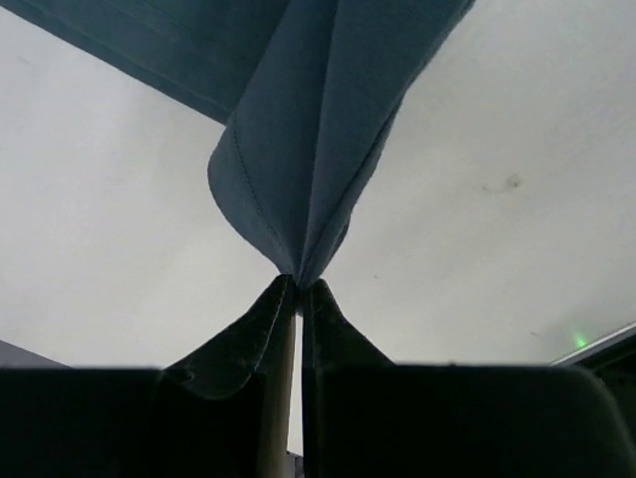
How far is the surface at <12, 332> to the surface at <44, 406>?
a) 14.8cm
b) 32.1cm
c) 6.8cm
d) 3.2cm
b) 32.1cm
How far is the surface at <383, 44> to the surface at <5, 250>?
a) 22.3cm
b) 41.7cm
a) 22.3cm
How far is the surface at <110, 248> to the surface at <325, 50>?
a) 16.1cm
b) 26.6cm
a) 16.1cm
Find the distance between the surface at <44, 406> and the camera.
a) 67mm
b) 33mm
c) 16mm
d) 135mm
b) 33mm
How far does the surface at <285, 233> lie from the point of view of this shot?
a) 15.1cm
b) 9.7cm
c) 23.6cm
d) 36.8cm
a) 15.1cm
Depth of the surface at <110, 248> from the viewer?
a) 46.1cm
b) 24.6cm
b) 24.6cm
